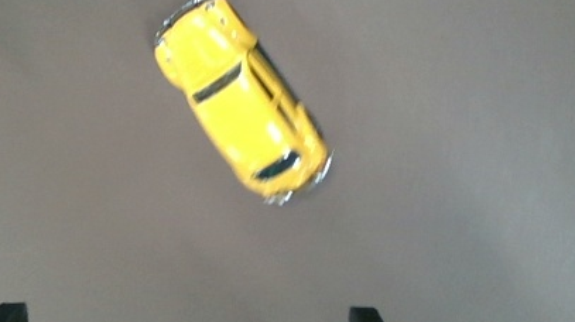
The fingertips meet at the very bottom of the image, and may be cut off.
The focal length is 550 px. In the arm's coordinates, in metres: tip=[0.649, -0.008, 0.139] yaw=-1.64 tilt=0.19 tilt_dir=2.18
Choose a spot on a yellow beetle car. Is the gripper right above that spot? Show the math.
Yellow beetle car: at (262, 130)
Going straight down, the gripper lands at: (239, 183)
Gap right in the picture ≈ 0.012 m
Gap up in the picture ≈ 0.031 m
Picture right, in the arm's axes = (cos(yaw), sin(yaw)) = (cos(-1.64), sin(-1.64)) = (-0.069, -0.998)
Picture up, in the arm's axes = (-sin(yaw), cos(yaw)) = (0.998, -0.069)
Move = gap right × picture right + gap up × picture up = 0.012 × (-0.069, -0.998) + 0.031 × (0.998, -0.069) = (0.030, -0.014) m
New position = tip + move = (0.649, -0.008) + (0.030, -0.014) = (0.679, -0.022) m
Distance to move = √(0.030² + (-0.014)²) = 0.033 m
Lined up (within 0.02 m)? 0.033 ≥ 0.02, so no
